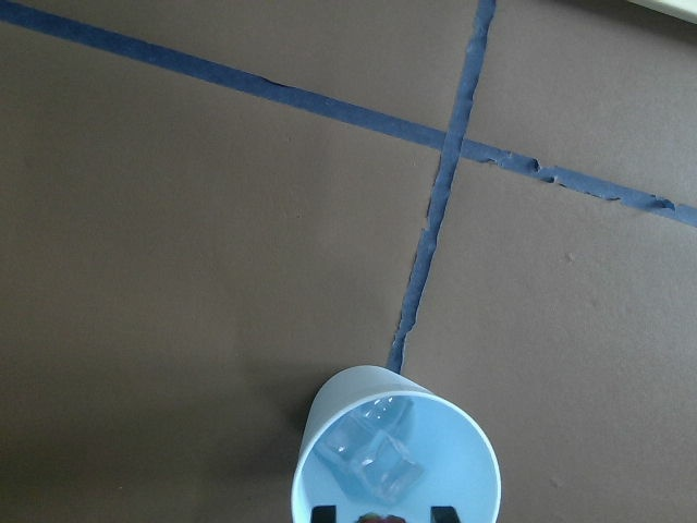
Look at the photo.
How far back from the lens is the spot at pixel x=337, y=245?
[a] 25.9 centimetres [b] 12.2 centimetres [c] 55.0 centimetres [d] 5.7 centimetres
[a]
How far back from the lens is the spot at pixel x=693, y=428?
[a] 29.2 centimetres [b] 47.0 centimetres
[a]
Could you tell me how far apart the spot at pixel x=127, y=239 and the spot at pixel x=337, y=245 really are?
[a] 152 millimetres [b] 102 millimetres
[b]
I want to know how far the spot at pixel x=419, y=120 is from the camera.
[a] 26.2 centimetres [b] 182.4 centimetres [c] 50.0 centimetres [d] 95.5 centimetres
[a]
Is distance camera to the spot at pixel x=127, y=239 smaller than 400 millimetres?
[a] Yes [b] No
[a]
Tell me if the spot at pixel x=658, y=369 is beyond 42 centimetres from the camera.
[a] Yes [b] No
[b]
